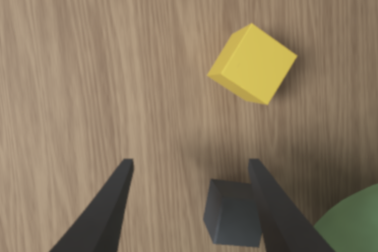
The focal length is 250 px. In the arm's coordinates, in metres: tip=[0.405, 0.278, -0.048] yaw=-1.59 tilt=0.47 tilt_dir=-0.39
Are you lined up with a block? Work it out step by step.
Block: at (252, 65)
Going straight down, the gripper lands at: (179, 143)
Gap right in the picture ≈ 0.034 m
Gap up in the picture ≈ 0.046 m
Picture right, in the arm's axes = (cos(yaw), sin(yaw)) = (cos(-1.59), sin(-1.59)) = (-0.019, -1.000)
Picture up, in the arm's axes = (-sin(yaw), cos(yaw)) = (1.000, -0.019)
Move = gap right × picture right + gap up × picture up = 0.034 × (-0.019, -1.000) + 0.046 × (1.000, -0.019) = (0.045, -0.035) m
Target = tip + move = (0.405, 0.278) + (0.045, -0.035) = (0.450, 0.243) m
Length of the move = √(0.045² + (-0.035)²) = 0.057 m
Lined up (within 0.02 m)? 0.057 ≥ 0.02, so no
